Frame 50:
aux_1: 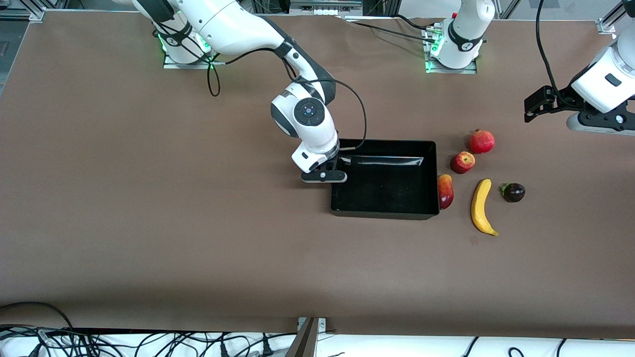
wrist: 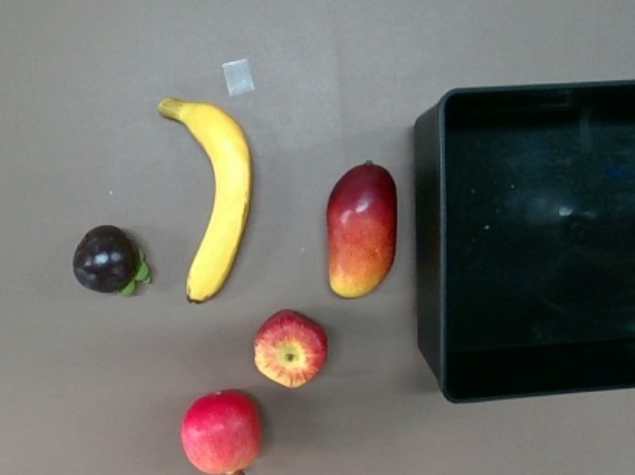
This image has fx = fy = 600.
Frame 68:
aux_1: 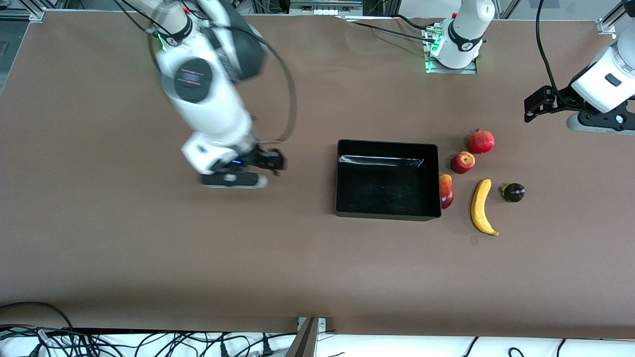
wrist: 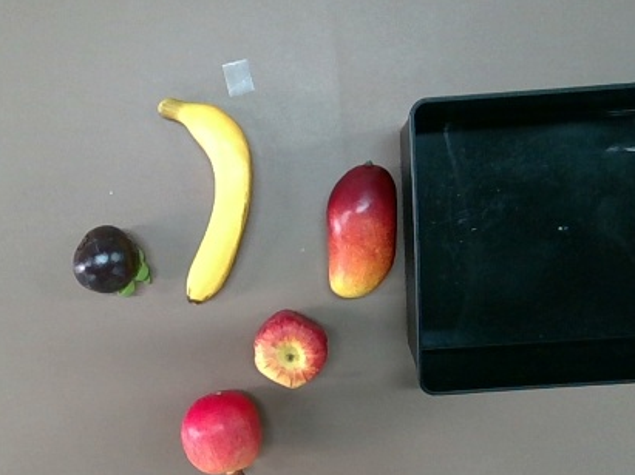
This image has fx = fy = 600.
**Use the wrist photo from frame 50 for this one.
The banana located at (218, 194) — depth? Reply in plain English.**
54.4 centimetres or so.

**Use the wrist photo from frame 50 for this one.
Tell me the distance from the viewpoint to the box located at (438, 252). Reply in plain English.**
Estimated at 50.1 centimetres.

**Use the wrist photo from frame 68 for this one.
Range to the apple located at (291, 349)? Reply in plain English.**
It's roughly 53.5 centimetres from the lens.

